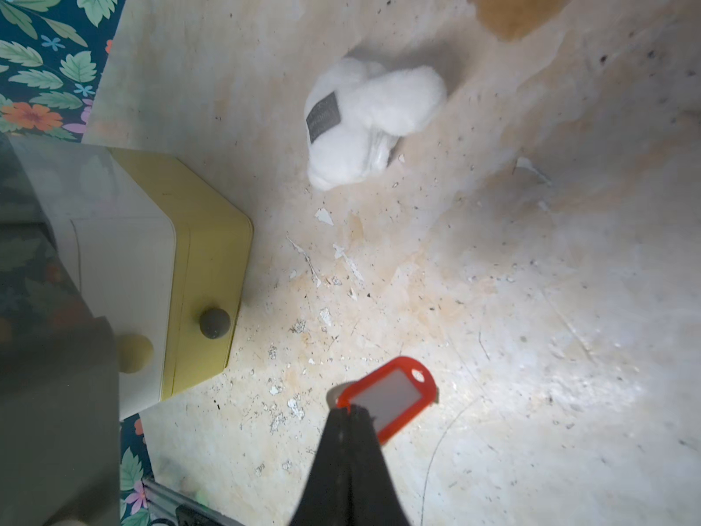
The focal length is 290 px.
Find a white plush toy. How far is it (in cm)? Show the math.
Pixel: (366, 106)
Edge pixels: (308, 167), (403, 69)
Size in the image = sqrt((403 - 308)^2 + (167 - 69)^2) = 136 px
Physical size: about 7.7 cm
Distance from the camera = focal length * physical size / size in the image = 290 * 7.7 / 136 = 16.4 cm
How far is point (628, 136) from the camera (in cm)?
12.7
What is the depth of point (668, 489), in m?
0.132
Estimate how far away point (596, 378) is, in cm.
14.3
